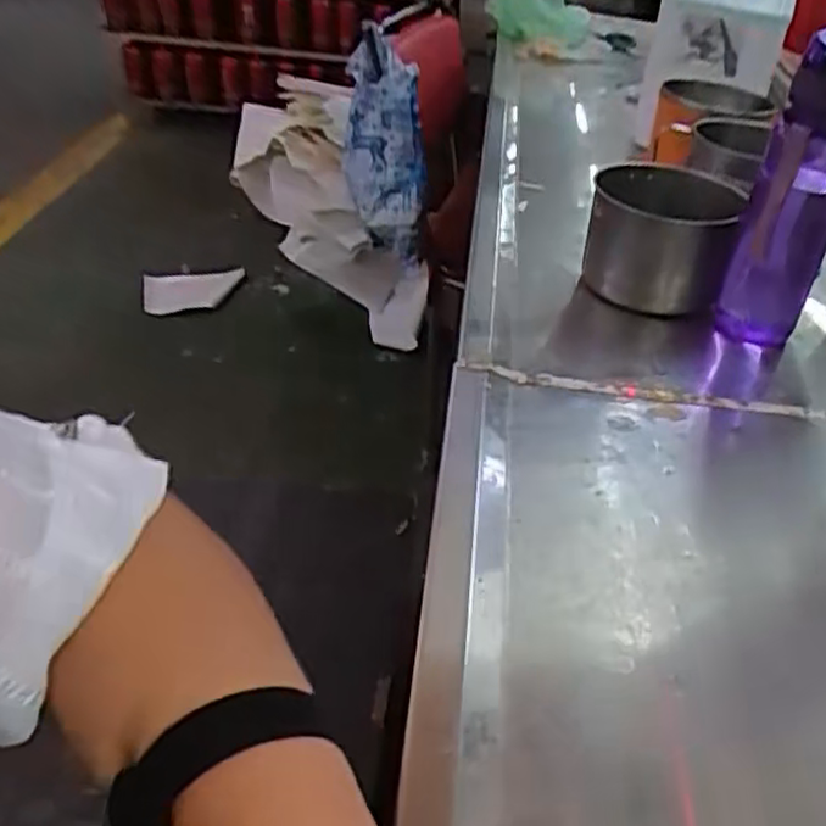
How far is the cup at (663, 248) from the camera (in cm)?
72.9
